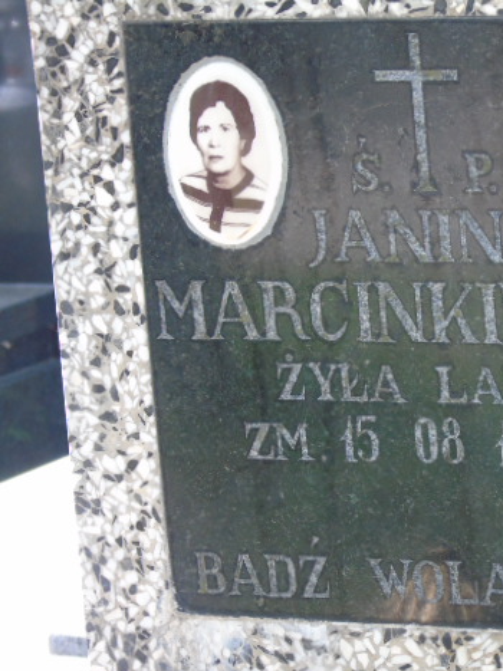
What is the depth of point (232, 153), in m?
3.484
